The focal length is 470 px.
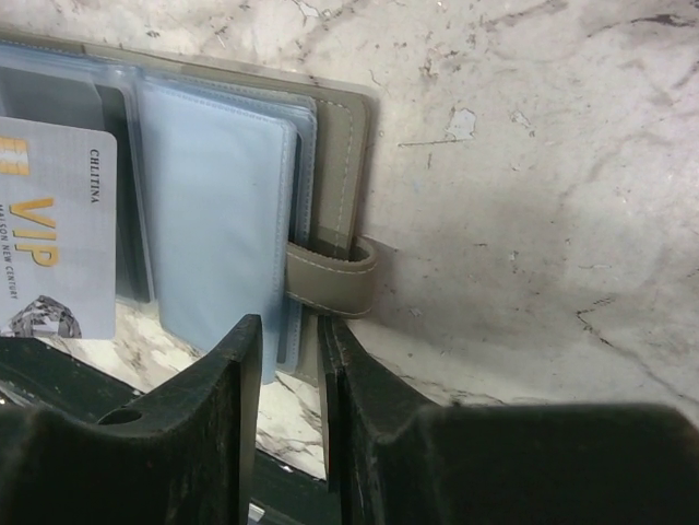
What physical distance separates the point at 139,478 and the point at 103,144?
117 millimetres

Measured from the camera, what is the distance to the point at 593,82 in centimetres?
10.5

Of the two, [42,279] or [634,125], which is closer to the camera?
[634,125]

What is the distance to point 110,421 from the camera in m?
0.069

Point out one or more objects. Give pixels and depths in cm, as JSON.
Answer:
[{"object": "VIP card", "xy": [26, 235], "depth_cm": 14.1}]

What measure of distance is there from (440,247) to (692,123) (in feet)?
0.203

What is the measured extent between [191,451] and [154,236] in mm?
123

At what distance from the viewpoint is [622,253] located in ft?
0.391

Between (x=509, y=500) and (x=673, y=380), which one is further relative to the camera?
(x=673, y=380)

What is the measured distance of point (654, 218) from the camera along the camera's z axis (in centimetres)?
11.3

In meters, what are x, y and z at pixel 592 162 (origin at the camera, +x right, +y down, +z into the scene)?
(0.055, -0.023, 0.113)

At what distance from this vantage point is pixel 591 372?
0.137 meters

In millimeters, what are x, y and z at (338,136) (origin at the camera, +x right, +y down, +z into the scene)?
(-3, -34, 130)

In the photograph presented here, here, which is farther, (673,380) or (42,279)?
(42,279)

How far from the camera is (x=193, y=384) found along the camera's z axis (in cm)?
8.6

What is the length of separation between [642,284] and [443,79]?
70 millimetres

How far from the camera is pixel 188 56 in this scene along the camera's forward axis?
0.140m

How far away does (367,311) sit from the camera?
5.73 inches
